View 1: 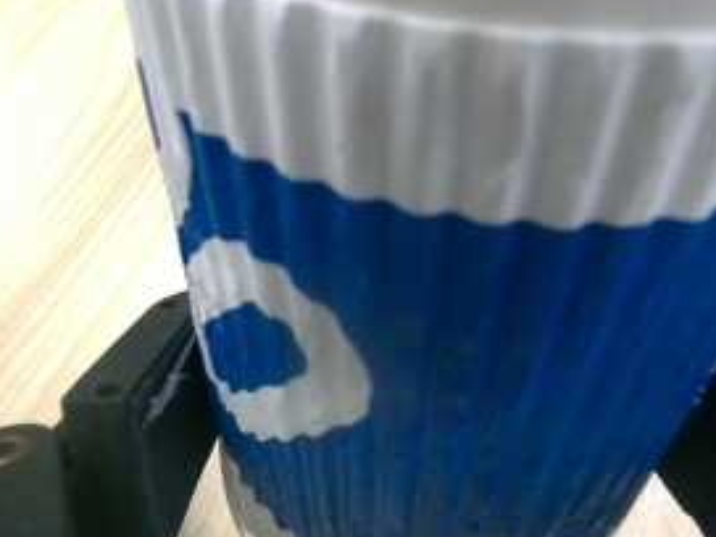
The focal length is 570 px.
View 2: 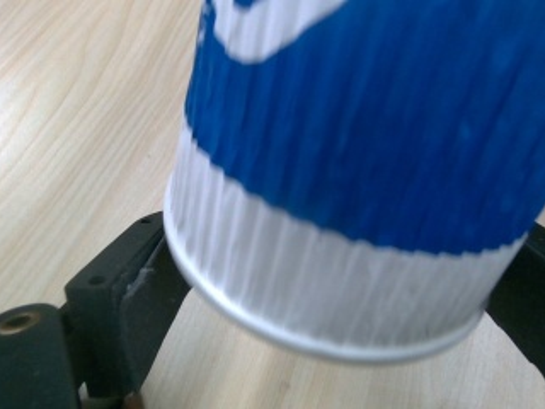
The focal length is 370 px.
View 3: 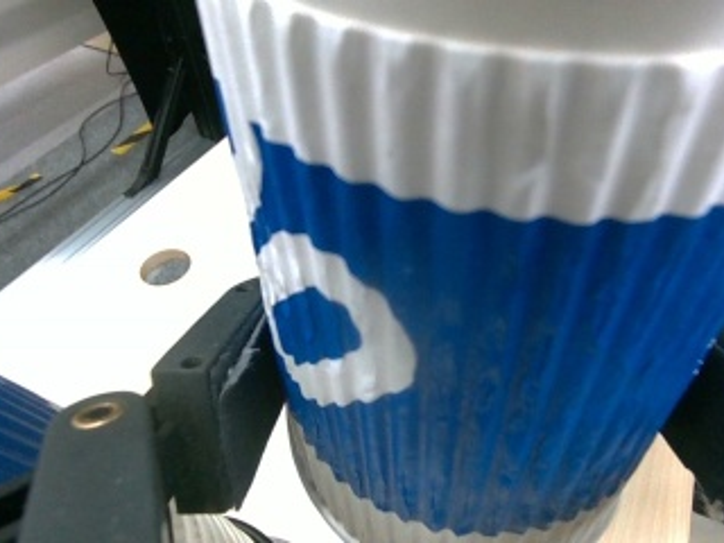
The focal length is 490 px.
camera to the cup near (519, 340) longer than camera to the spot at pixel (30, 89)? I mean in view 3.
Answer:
No
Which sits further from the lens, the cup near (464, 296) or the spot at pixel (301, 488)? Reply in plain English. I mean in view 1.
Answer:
Ranking the spot at pixel (301, 488) and the cup near (464, 296) by depth, the farther comes out as the spot at pixel (301, 488).
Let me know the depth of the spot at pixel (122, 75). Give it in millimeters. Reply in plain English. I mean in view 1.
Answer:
In camera coordinates, the spot at pixel (122, 75) has a depth of 296 mm.
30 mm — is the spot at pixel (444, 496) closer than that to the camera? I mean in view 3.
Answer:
No
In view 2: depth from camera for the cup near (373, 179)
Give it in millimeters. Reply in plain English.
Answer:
Relative to the camera, the cup near (373, 179) sits at a depth of 48 mm.
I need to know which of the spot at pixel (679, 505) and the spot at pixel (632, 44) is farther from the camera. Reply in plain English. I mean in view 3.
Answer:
Seen from the camera, of the spot at pixel (679, 505) and the spot at pixel (632, 44) the further one is the spot at pixel (679, 505).
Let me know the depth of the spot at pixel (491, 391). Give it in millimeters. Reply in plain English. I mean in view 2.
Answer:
The camera sees the spot at pixel (491, 391) at a depth of 192 mm.
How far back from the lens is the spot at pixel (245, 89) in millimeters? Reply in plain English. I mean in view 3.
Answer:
The depth at the spot at pixel (245, 89) is 46 mm.
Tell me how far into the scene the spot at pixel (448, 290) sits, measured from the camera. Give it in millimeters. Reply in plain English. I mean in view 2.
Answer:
The depth at the spot at pixel (448, 290) is 60 mm.
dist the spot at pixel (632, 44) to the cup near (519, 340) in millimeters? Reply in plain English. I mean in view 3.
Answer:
Between the spot at pixel (632, 44) and the cup near (519, 340), the distance is 28 mm.
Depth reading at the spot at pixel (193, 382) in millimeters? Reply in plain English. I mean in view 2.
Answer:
The spot at pixel (193, 382) appears at a camera distance of 188 mm.
